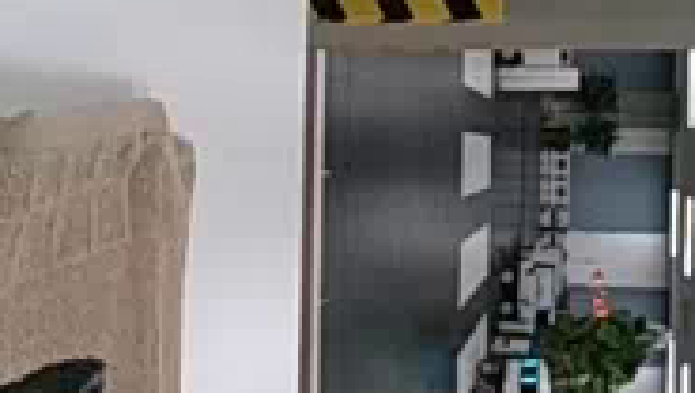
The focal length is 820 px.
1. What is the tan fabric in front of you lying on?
A white surface
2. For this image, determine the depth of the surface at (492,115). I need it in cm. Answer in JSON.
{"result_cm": 867.1}
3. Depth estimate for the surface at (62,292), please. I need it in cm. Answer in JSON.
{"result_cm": 37.1}
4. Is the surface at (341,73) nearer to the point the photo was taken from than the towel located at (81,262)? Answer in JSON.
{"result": false}
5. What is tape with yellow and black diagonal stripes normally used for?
Warning of hazards
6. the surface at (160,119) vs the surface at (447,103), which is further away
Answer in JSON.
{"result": "surface at (447,103)"}
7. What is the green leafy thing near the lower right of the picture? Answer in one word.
Plant
